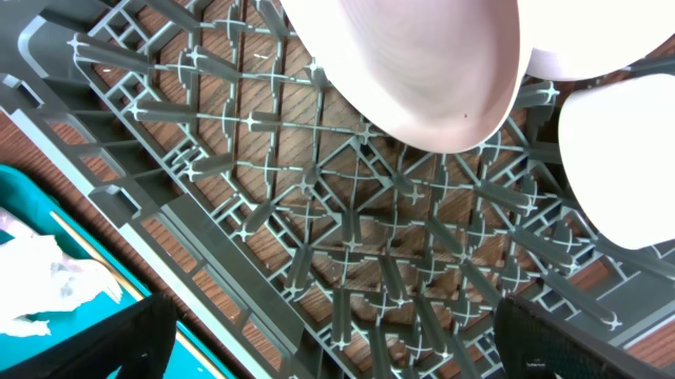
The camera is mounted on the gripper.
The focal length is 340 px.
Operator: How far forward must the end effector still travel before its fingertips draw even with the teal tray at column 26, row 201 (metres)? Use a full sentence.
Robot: Along where the gripper points, the separation between its tips and the teal tray is 0.215 m.
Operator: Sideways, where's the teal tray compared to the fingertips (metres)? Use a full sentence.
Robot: I need to move sideways to line up with the teal tray, and the move is 0.295 m left.
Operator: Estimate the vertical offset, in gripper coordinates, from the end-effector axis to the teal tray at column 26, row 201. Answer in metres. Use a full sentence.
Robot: The TCP, moving up or down in the end effector's frame to center on the teal tray at column 26, row 201, needs to go 0.075 m down.
